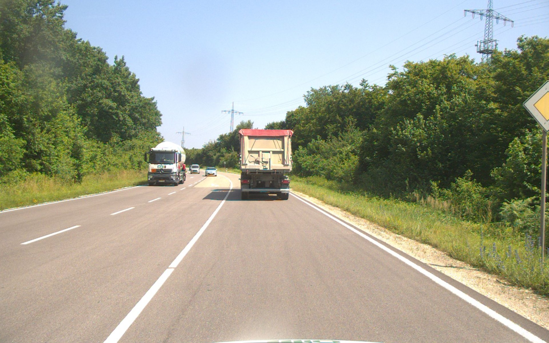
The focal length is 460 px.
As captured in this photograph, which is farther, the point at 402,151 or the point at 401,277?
the point at 402,151

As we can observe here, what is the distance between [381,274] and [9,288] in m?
4.99

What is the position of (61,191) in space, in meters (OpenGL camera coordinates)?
(-13.49, -1.31, -28.57)

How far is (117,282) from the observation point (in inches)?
243

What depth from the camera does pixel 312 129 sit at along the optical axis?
67.4 meters

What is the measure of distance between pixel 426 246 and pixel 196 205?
1153 cm

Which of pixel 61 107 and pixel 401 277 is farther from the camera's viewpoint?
pixel 61 107

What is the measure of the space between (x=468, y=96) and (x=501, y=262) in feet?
70.0

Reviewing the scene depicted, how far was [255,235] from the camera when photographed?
10.7 metres

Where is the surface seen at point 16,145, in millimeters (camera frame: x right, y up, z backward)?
(-14315, 1208, -25156)

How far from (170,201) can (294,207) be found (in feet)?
20.1

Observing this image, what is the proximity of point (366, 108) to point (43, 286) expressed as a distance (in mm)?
58295

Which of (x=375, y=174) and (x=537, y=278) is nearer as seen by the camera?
(x=537, y=278)

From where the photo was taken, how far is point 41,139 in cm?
2884

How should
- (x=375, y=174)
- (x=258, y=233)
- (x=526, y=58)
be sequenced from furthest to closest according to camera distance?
(x=375, y=174) → (x=526, y=58) → (x=258, y=233)

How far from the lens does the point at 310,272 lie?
6.99 meters

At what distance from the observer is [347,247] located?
30.3 feet

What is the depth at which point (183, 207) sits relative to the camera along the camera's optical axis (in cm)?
1841

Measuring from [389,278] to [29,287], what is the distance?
4783 mm

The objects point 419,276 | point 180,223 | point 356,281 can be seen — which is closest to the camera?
point 356,281

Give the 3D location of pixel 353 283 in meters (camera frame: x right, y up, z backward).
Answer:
(1.01, -1.48, -6.26)

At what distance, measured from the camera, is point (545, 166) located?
14.2m

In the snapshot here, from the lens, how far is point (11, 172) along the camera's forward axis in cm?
2546
